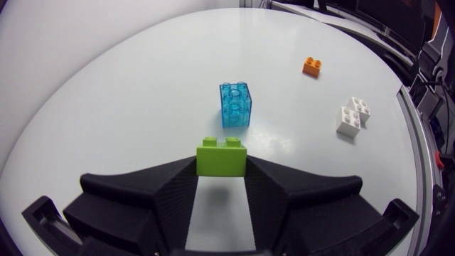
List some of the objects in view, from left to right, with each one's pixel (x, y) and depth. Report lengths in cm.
- transparent blue toy brick: [236, 100]; 16.1 cm
- orange toy brick: [311, 67]; 24.4 cm
- white toy brick: [348, 122]; 15.5 cm

